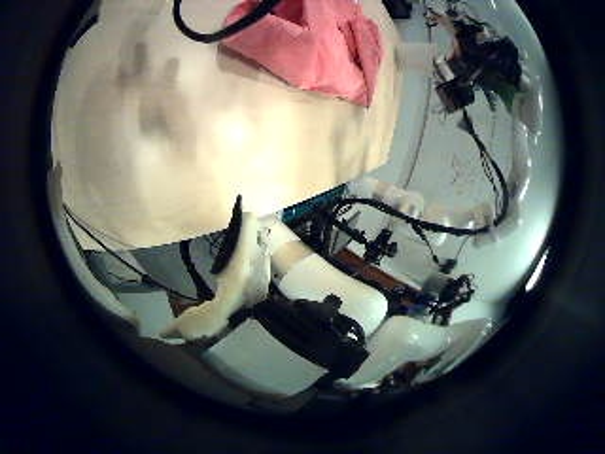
- distance from camera to the surface at [290, 250]?
- ~21.3 cm
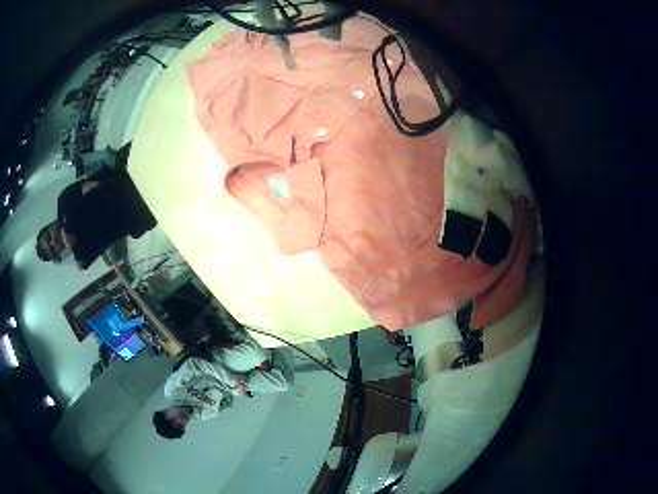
- distance from camera to the surface at [210, 332]?
- ~210.5 cm
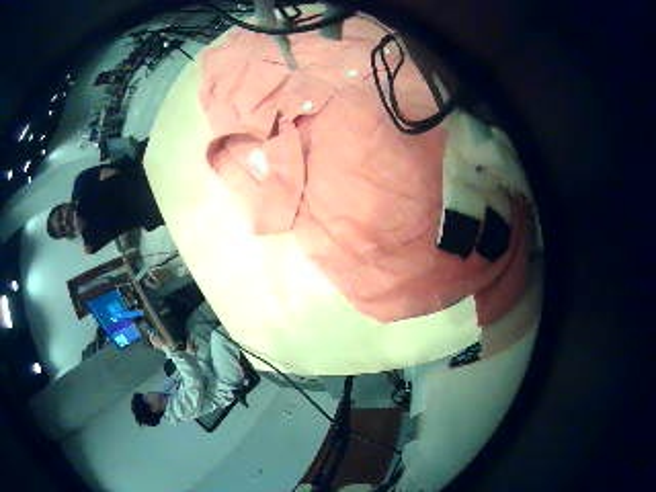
- distance from camera to the surface at [337, 347]?
- ~22.2 cm
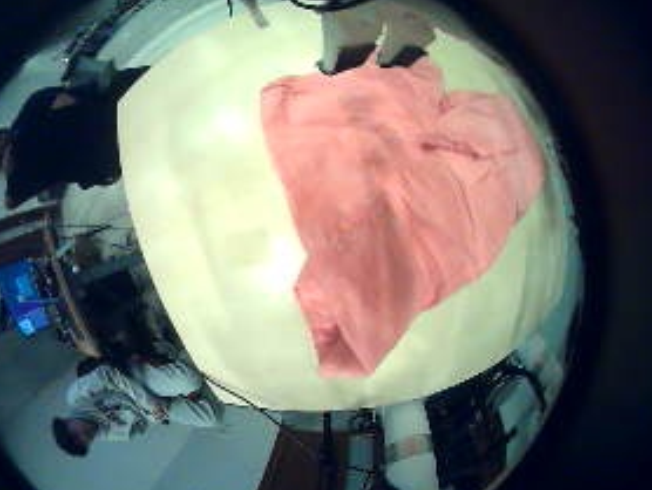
- distance from camera to the surface at [360, 132]?
- ~16.3 cm
